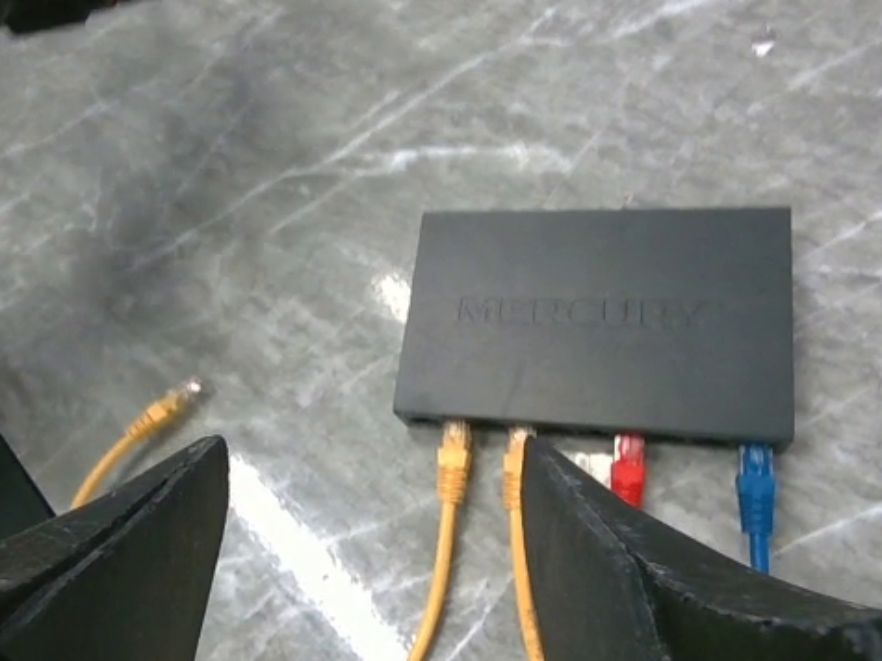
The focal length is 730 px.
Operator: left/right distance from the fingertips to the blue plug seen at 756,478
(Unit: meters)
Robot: Roughly 0.141 m right for the blue plug seen at 756,478.
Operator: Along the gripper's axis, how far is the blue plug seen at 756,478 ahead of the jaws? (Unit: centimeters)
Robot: Close to 6.4 cm.
